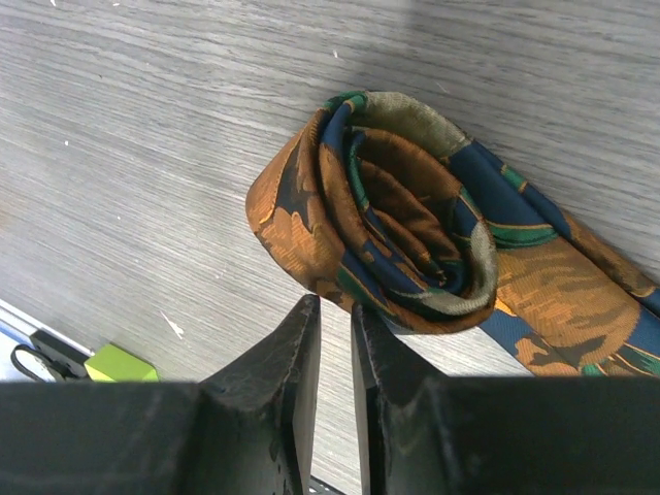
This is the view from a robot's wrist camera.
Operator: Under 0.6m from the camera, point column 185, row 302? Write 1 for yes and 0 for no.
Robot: 1
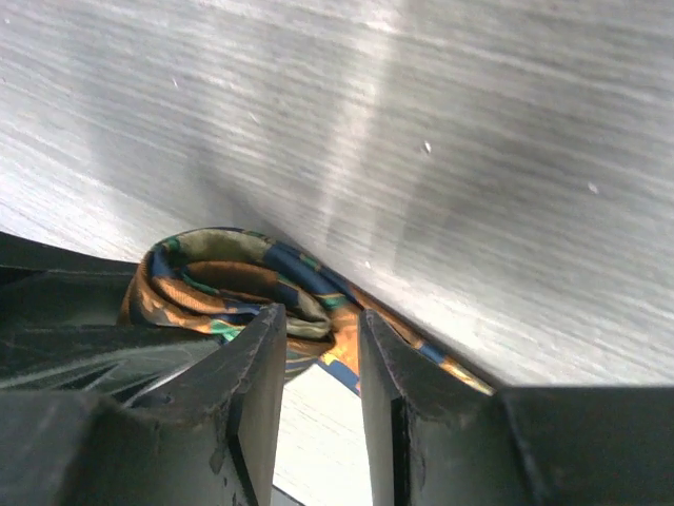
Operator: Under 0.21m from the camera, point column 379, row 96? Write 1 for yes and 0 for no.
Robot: 1
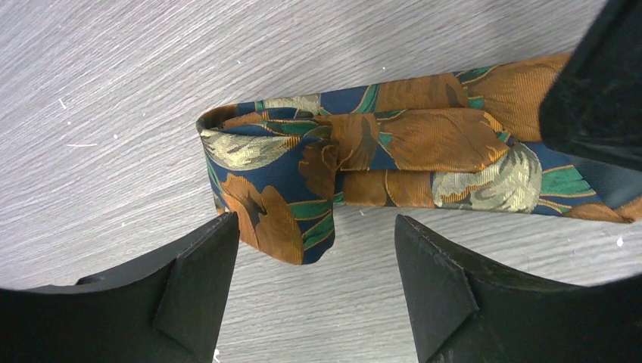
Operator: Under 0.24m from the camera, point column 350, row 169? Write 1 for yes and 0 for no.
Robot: 1
